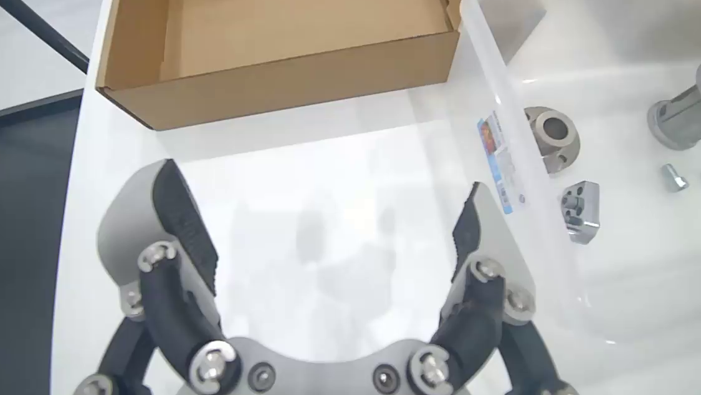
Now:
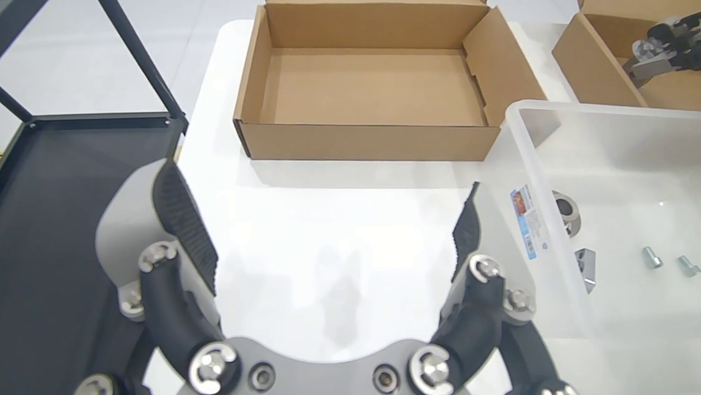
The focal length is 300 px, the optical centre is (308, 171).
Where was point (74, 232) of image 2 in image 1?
[34, 234]
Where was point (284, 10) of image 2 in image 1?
out of view
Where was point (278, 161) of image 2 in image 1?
[189, 127]
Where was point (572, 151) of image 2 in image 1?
[566, 47]
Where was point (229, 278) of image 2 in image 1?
hidden
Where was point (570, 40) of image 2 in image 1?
out of view
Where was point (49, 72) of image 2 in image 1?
out of view
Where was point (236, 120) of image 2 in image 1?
[101, 89]
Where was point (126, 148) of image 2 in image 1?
[67, 134]
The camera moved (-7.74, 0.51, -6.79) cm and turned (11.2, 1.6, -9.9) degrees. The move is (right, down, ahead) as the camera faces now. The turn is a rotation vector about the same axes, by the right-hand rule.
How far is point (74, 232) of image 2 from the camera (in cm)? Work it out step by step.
Match in image 1: (34, 234)
Lens distortion: too large to triangulate
Depth ≈ 50.5 cm
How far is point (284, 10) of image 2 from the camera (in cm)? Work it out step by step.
Match in image 1: out of view, so can't triangulate
Depth ≈ 38.6 cm
